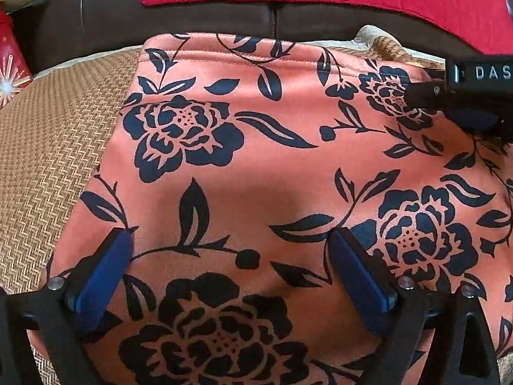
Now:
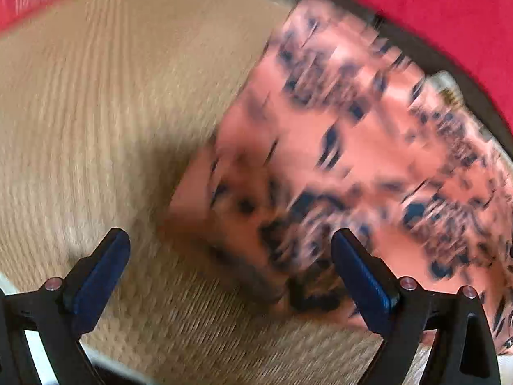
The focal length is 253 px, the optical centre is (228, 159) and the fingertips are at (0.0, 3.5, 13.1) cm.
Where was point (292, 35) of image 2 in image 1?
[144, 84]
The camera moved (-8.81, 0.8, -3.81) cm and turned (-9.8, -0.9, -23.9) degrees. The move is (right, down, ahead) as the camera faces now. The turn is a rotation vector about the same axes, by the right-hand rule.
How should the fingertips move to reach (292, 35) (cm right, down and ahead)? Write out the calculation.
Same point in image 1: (144, 84)
Lens distortion: too large to triangulate
Depth by eye: about 21.2 cm
Right of the camera: about 6.0 cm
Down from the camera: about -11.7 cm
Offset = (right, down, depth) - fingertips = (6.0, -11.7, 21.2) - (0.0, 3.5, 13.1) = (6.0, -15.2, 8.1) cm
Would closing now pinch that exact spot? no
